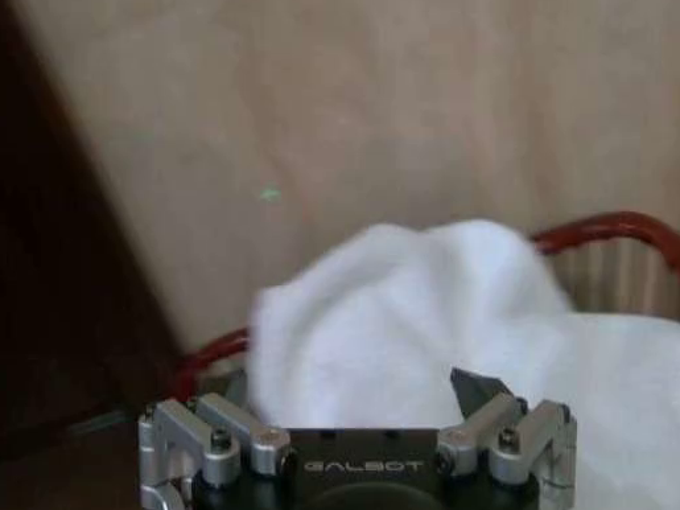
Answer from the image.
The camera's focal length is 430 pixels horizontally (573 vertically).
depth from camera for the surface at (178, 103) roughly 35.4 cm
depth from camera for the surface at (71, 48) roughly 32.9 cm
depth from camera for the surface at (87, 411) roughly 65.7 cm
